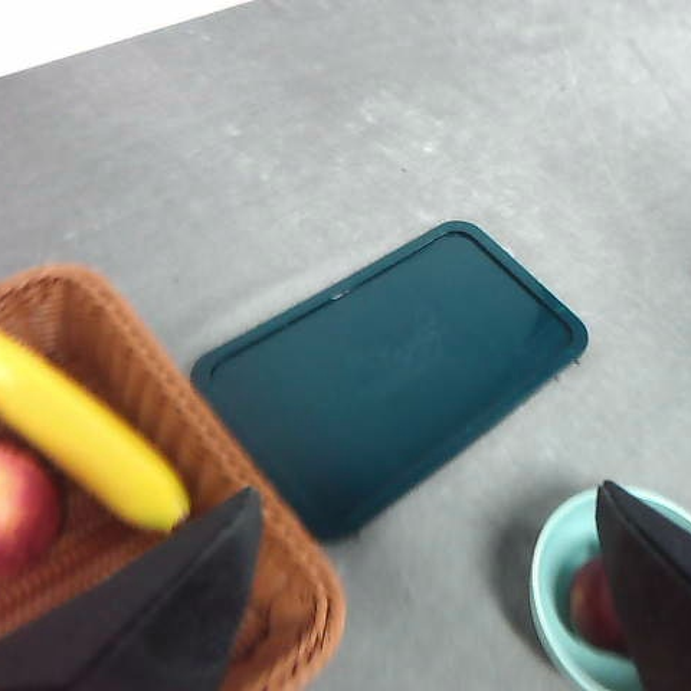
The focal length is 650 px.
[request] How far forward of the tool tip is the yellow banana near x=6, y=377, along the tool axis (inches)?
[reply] around 8.9 inches
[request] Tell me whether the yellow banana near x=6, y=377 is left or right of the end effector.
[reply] left
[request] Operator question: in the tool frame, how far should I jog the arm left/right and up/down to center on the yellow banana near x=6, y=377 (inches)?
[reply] left by 9.2 inches, then down by 2.8 inches
